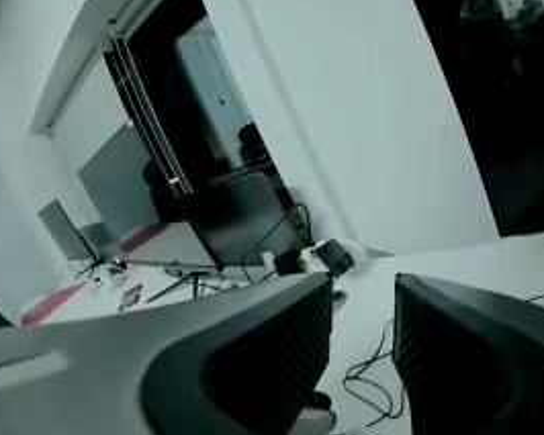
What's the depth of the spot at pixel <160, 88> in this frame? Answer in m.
About 1.240 meters.
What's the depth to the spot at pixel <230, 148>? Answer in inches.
About 45.6 inches.
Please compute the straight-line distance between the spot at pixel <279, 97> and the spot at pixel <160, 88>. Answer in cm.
About 81.8 centimeters.
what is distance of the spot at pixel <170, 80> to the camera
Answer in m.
About 1.182 meters.
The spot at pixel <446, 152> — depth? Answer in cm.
About 50.3 centimeters.
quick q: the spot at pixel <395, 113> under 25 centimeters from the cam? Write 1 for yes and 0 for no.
0
